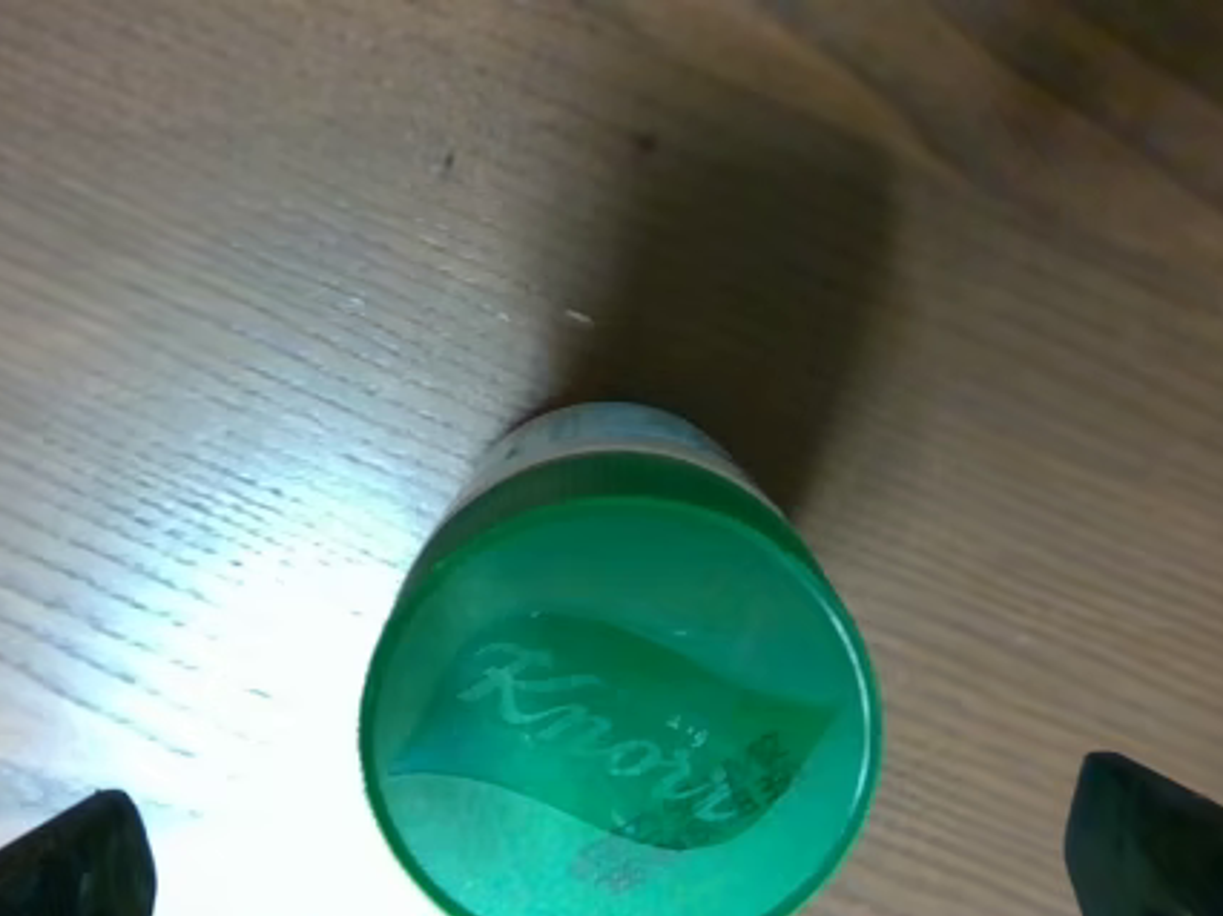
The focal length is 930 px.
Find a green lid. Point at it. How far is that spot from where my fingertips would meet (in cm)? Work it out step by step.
Where the fingertips would meet: pixel (583, 854), depth ≈ 9.5 cm
Green lid: pixel (624, 722), depth ≈ 11.3 cm
Forward = object depth - fingertip depth = 11.3 - 9.5 = 1.8 cm
Right of the fingertips ≈ 0.5 cm
Down from the fingertips ≈ -0.9 cm
Straight-line distance = √(forward² + right² + down²) = √(1.8² + 0.5² + (-0.9)²) = 2.1 cm
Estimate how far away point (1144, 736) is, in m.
0.205
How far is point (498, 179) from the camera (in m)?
0.180
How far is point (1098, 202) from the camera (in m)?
0.179
